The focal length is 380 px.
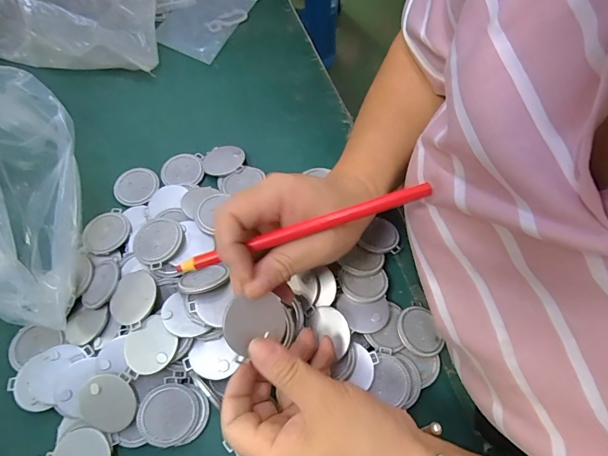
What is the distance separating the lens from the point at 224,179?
35.0 centimetres

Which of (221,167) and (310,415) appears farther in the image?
(221,167)

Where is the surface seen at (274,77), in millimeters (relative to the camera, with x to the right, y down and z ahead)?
(-32, -165, 417)

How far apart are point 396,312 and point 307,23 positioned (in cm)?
113.4

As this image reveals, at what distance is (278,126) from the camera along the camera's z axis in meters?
0.391

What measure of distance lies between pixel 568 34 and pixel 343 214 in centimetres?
13.3

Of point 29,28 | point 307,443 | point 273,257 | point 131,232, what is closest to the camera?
point 307,443

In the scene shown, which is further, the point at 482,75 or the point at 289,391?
the point at 289,391

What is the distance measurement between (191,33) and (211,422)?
406 millimetres

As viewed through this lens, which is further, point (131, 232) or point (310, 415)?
point (131, 232)

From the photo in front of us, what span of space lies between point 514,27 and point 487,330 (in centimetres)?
15.4

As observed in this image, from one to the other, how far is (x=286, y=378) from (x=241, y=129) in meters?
0.266

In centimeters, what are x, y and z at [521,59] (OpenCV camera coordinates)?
(10.1, -7.8, 17.6)

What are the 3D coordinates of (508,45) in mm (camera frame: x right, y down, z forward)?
(96, -86, 178)

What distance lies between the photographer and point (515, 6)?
0.571 feet

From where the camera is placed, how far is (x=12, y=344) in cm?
29.5

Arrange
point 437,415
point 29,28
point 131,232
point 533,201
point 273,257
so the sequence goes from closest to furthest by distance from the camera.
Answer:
point 533,201 → point 273,257 → point 437,415 → point 131,232 → point 29,28

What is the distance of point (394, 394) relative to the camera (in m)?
0.270

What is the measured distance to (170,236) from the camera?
0.300m

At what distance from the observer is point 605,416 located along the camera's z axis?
158mm

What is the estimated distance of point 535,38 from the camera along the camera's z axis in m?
0.169

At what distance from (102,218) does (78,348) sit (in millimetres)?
114

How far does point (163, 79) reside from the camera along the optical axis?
0.411 m
